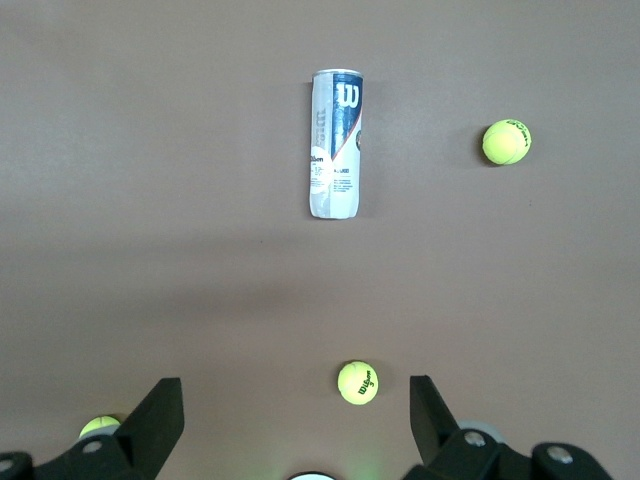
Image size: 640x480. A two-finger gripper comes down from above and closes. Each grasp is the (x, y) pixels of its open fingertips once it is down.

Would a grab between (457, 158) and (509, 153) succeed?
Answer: No

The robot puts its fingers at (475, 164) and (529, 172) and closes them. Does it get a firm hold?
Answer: No

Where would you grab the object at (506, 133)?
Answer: [[501, 114], [506, 170]]

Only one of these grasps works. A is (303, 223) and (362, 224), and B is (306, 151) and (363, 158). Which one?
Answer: B

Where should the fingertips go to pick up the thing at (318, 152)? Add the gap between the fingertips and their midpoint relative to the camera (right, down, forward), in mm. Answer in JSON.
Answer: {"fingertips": [[304, 146], [364, 148]], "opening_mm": 90, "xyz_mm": [18, -140, 577]}

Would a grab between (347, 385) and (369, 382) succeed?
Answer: No

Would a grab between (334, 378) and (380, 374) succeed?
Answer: Yes

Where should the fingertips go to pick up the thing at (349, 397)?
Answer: [[332, 384], [383, 377]]

